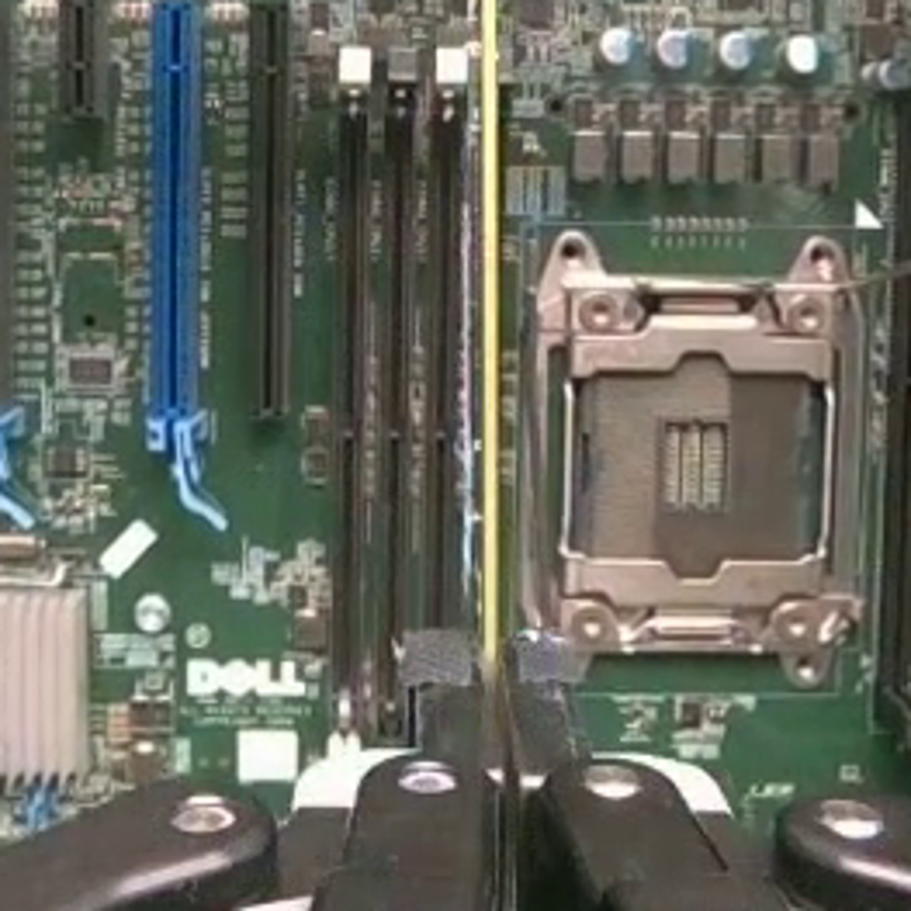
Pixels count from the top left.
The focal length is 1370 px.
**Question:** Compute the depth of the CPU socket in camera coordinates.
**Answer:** 31 cm.

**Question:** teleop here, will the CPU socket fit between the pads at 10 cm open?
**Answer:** Yes.

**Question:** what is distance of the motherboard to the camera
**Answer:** 30 cm.

